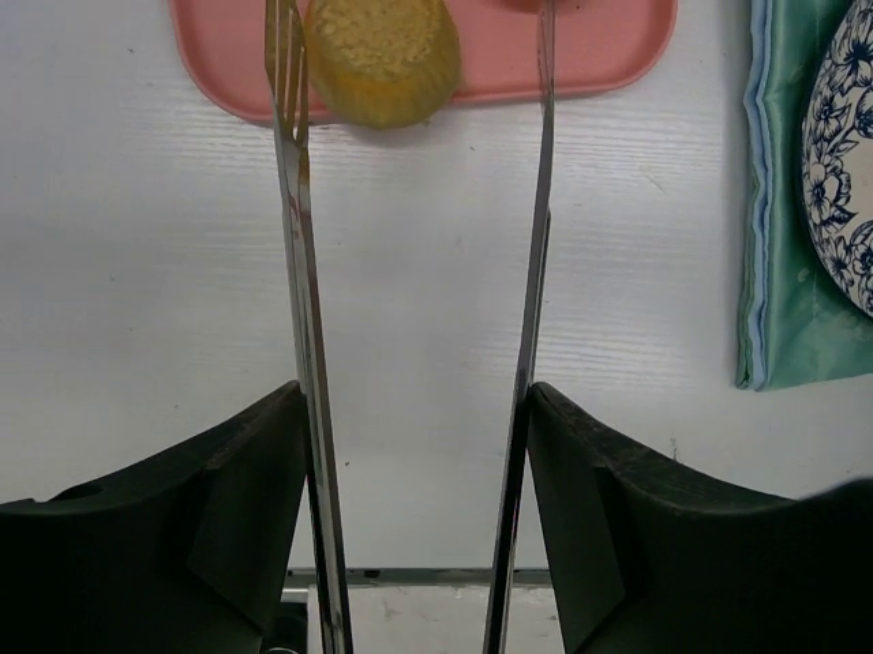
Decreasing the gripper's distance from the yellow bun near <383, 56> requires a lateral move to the left.
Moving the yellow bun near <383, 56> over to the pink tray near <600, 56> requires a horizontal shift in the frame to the right.
